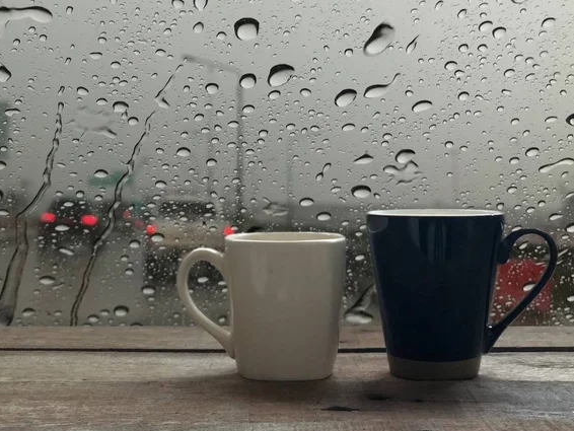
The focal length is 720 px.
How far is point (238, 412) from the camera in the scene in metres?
0.50

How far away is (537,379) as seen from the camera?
0.59 metres

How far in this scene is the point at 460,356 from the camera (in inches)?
23.2

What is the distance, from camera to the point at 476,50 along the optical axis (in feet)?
3.05

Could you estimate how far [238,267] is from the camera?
1.92ft

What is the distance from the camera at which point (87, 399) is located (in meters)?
0.53

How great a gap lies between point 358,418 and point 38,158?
2.02ft

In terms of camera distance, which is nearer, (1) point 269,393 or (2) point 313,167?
(1) point 269,393

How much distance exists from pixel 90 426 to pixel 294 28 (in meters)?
0.61

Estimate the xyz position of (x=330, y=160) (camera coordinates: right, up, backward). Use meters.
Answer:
(0.06, 0.07, -0.93)

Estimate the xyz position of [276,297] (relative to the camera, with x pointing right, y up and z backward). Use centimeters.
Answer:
(-1, -7, -58)

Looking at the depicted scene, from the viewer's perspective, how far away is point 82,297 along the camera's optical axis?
935mm

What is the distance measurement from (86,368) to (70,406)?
0.36 ft

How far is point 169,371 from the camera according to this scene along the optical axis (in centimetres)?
62

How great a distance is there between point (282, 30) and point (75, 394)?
1.83ft

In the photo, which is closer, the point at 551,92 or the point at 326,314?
the point at 326,314

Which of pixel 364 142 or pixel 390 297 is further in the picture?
pixel 364 142

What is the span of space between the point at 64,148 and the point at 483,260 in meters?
0.59

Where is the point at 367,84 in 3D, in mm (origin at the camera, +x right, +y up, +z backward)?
(104, 169, -929)

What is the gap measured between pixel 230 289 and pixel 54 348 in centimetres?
22

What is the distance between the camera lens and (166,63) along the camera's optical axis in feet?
3.06
